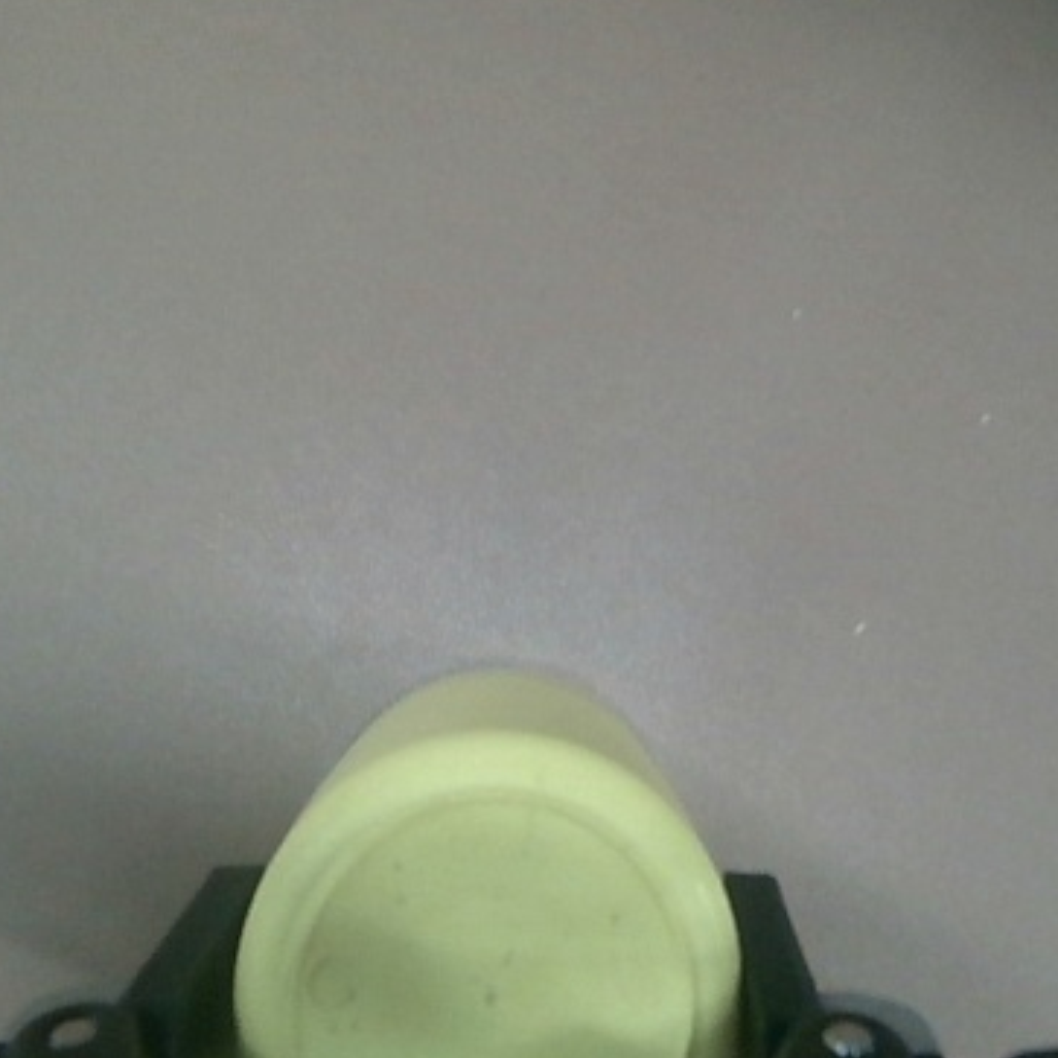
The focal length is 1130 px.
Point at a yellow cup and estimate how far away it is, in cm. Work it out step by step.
Location: (488, 951)
Endpoints: (243, 942), (735, 942)
Size in the image = 735 - 243 = 492 px
Actual size: about 5.4 cm
Distance = focal length * actual size / size in the image = 1130 * 5.4 / 492 = 12.4 cm
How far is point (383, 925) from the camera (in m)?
0.12
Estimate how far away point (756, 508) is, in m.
0.23
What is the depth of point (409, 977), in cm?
12.0
